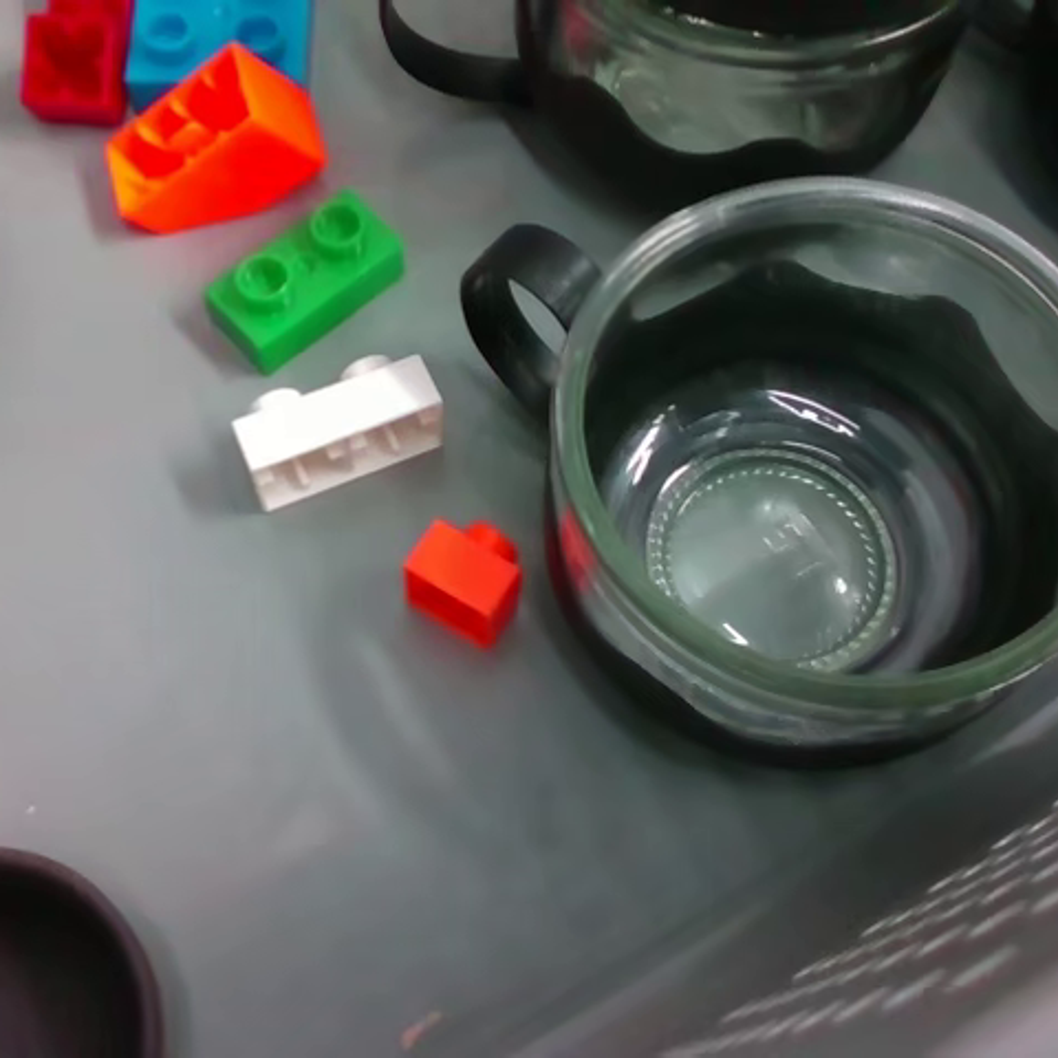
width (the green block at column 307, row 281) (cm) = 1.7
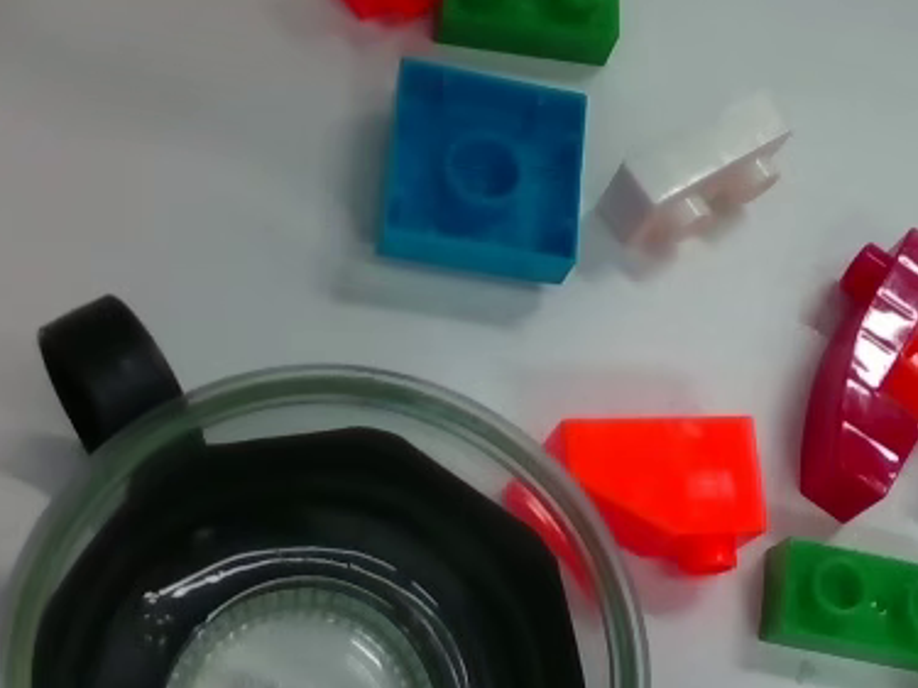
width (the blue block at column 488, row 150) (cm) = 3.1
